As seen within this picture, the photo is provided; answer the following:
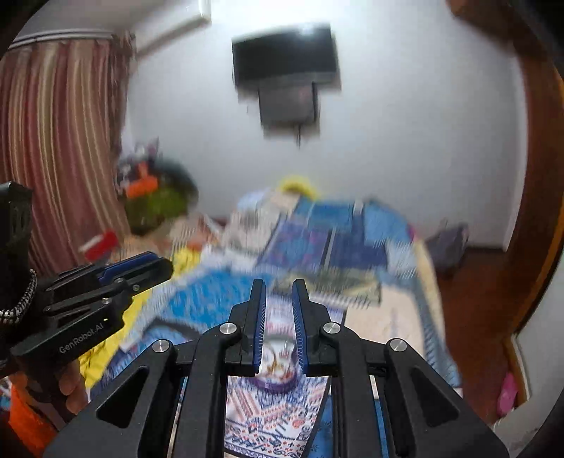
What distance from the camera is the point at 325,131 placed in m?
1.38

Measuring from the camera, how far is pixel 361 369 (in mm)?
57

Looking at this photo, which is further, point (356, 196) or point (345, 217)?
point (356, 196)

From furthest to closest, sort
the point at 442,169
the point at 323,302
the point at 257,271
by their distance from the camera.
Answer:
the point at 442,169 > the point at 257,271 > the point at 323,302

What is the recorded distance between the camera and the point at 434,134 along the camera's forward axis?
1.11m

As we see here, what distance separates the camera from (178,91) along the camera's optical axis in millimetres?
1503

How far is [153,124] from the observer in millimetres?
1719

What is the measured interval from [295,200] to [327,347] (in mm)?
955

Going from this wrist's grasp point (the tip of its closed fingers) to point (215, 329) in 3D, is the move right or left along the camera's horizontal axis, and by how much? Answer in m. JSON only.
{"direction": "left", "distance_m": 0.024}

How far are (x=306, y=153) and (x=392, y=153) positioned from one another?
2.044 feet

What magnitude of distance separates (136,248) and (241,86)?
1283 millimetres

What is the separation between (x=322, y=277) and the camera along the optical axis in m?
0.53

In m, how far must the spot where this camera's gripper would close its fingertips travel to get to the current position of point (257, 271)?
0.50

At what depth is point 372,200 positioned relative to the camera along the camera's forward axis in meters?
0.90

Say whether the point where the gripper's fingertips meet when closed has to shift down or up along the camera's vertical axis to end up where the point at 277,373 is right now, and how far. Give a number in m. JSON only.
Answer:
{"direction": "down", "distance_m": 0.167}

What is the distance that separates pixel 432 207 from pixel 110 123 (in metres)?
2.96

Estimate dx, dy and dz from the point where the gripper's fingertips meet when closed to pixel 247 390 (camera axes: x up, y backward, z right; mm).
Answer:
(-198, -132, -41)

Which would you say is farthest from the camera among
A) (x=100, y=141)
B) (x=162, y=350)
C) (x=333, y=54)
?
(x=100, y=141)

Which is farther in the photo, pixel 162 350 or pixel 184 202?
pixel 184 202

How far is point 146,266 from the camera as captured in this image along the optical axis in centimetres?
14.4

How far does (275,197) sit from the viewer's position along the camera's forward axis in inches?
38.52

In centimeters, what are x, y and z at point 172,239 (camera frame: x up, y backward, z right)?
(-3.5, -118.6, -60.0)

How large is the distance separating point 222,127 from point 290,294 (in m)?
1.55

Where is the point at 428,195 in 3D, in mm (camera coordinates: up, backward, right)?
(286, -1329, 1163)

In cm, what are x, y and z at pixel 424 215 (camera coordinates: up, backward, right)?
(14.1, -140.6, 116.9)

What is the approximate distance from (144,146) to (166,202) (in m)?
0.60

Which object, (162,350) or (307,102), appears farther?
(307,102)
